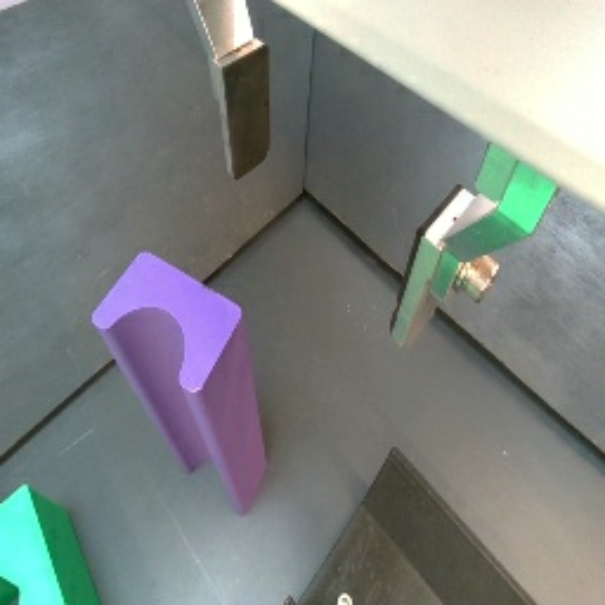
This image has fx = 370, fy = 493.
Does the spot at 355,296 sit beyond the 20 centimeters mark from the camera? yes
